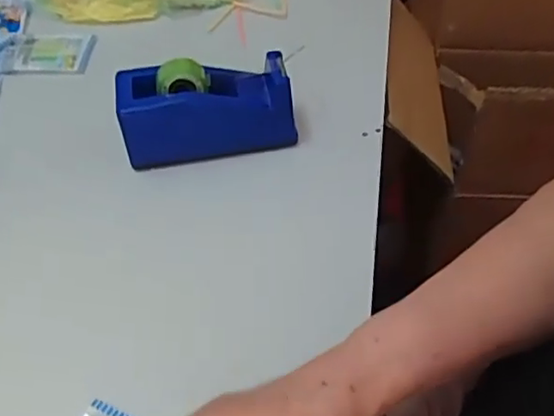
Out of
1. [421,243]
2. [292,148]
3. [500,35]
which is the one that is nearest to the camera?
[292,148]

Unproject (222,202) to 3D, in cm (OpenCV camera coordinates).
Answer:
(-5.2, -0.3, 53.8)

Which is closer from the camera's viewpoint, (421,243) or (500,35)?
(500,35)

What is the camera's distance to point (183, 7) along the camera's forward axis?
26.87 inches

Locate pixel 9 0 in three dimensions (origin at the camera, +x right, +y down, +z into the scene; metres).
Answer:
(-0.323, -0.246, 0.706)

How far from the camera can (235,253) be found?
0.545 meters

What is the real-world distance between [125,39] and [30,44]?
10.6 cm

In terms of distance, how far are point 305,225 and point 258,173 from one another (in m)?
0.064

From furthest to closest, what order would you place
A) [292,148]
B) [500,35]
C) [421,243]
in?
[421,243] > [500,35] > [292,148]

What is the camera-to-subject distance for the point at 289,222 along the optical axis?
1.774 ft

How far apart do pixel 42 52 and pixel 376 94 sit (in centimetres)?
36.3

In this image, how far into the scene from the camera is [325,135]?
549mm

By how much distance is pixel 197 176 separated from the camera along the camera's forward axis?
1.749 ft

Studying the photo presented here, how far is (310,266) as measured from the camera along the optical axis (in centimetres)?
54.6

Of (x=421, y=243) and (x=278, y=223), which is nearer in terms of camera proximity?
(x=278, y=223)

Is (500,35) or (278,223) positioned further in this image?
(500,35)

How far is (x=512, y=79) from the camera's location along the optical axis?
32.21 inches

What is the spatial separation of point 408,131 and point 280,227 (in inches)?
6.46

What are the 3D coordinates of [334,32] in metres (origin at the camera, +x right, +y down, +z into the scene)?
(0.058, -0.184, 0.653)

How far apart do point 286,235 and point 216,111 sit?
5.10 inches

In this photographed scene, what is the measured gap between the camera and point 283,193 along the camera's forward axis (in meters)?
0.537

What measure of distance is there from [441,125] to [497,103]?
0.074 m

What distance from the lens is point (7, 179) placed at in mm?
536
